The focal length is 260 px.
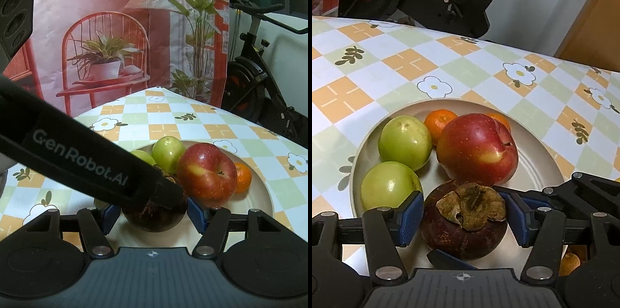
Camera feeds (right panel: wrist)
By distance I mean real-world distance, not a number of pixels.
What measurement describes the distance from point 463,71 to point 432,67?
0.044 metres

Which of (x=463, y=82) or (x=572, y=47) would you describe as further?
(x=572, y=47)

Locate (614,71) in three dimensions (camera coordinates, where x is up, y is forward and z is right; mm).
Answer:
(223, 595, 415)

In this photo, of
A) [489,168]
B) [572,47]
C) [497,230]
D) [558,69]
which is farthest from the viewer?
[572,47]

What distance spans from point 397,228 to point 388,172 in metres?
0.076

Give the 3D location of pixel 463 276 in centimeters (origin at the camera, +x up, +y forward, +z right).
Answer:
(-3.3, 6.3, -0.1)

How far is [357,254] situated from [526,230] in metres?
0.133

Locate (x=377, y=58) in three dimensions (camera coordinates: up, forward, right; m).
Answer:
(0.123, 0.301, -0.115)

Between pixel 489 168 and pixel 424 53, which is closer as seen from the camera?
pixel 489 168

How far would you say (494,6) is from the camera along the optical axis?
1.082 meters

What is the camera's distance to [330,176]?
0.645 ft

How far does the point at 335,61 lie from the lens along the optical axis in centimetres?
27.4

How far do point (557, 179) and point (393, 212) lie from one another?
18.3 cm

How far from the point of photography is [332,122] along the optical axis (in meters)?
0.225

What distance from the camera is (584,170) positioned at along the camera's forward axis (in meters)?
0.299

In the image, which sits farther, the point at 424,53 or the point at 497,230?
the point at 424,53

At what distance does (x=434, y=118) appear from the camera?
0.749 ft

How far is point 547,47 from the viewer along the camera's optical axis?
3.891 feet

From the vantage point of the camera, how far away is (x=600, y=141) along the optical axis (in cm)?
34.6

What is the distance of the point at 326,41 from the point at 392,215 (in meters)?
0.303

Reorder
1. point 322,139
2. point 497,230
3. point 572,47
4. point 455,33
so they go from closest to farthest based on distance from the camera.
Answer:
point 497,230 → point 322,139 → point 572,47 → point 455,33

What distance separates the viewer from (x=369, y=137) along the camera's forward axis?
19.9 centimetres

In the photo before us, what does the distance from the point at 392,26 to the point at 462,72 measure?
146 millimetres
